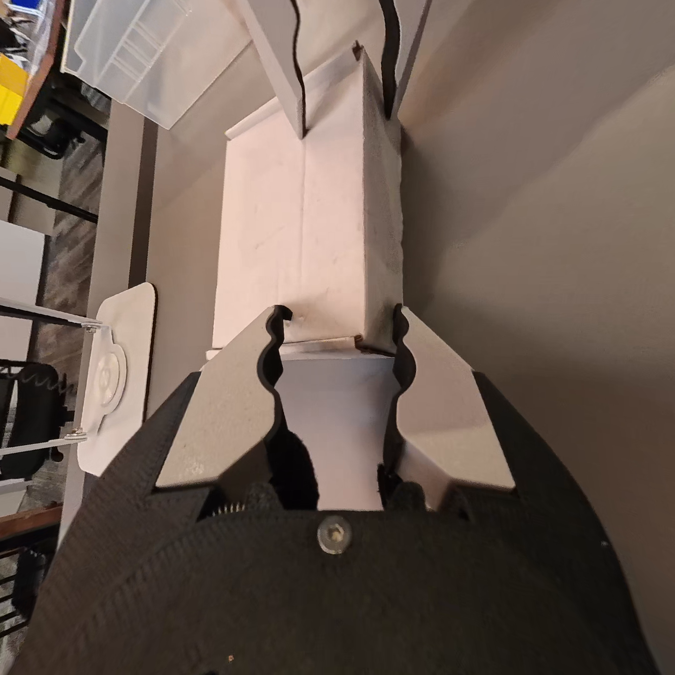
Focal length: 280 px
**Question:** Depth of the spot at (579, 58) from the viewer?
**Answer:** Approximately 13.6 centimetres.

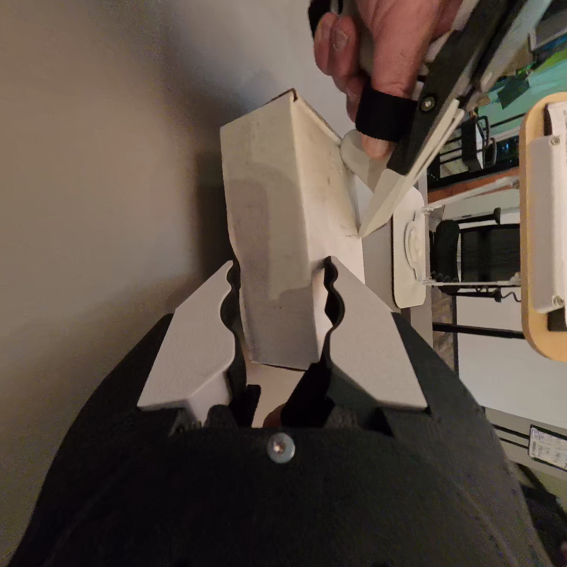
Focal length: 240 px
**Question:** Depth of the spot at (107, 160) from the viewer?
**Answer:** Approximately 12.7 centimetres.

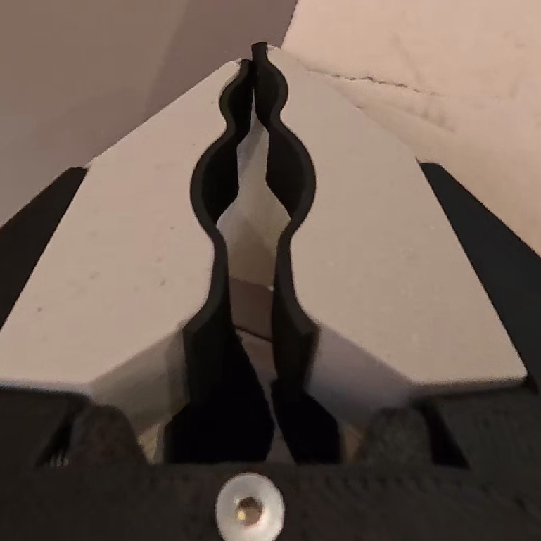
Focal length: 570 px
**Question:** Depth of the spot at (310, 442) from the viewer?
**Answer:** Approximately 19.6 centimetres.

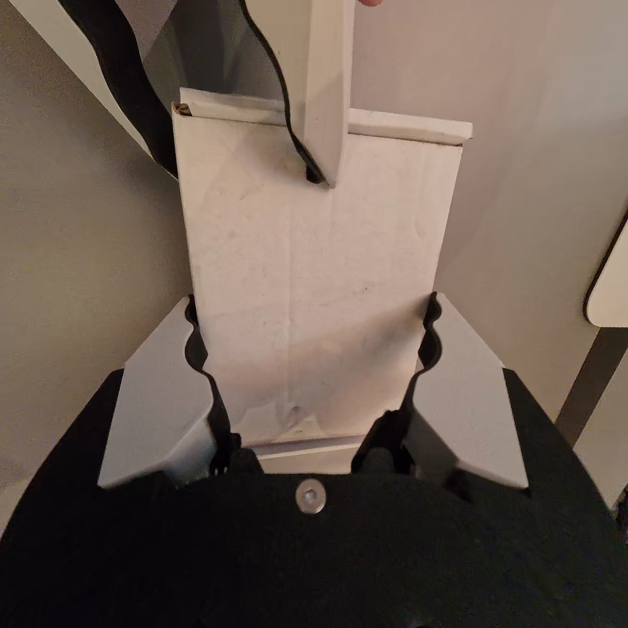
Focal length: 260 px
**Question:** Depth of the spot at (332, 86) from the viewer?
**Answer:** Approximately 6.8 centimetres.

